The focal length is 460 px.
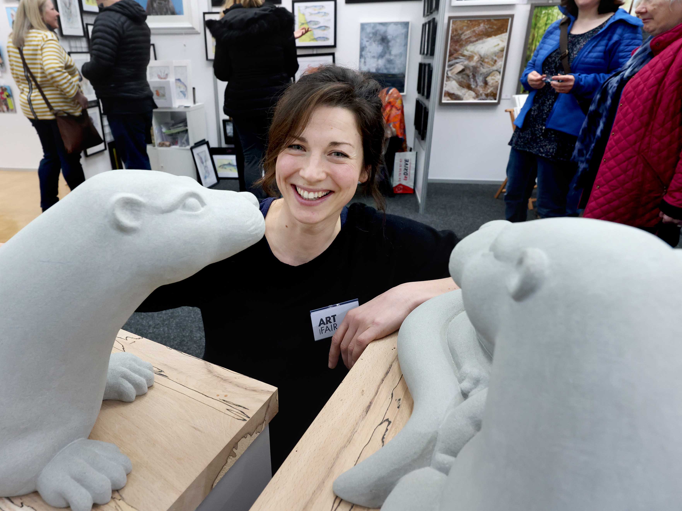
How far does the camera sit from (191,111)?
165 inches

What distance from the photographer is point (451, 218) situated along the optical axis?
3.78 metres

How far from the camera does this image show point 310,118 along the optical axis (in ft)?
3.66

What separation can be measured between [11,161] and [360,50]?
3.95 metres

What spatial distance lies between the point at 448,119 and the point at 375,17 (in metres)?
1.14

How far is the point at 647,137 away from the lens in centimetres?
180

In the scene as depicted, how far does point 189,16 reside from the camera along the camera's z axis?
416 centimetres

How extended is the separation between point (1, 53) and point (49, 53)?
2.62m

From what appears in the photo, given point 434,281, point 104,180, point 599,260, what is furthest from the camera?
point 434,281

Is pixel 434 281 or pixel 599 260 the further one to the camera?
pixel 434 281

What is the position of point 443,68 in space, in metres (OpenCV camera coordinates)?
(0.90, -1.68, 4.20)

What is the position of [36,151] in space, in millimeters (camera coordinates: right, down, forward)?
(-3324, -1133, 4681)

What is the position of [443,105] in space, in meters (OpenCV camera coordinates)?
(0.93, -1.39, 4.37)

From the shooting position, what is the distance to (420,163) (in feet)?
13.3

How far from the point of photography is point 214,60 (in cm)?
326

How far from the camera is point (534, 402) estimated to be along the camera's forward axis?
1.40ft

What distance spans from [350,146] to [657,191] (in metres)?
1.39

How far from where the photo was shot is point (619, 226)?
0.43m

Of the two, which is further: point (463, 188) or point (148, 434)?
point (463, 188)

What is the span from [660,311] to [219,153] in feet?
14.6

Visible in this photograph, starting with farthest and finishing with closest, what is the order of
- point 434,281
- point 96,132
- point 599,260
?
point 96,132
point 434,281
point 599,260

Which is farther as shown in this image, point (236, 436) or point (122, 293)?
point (236, 436)

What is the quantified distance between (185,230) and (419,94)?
4.00 m
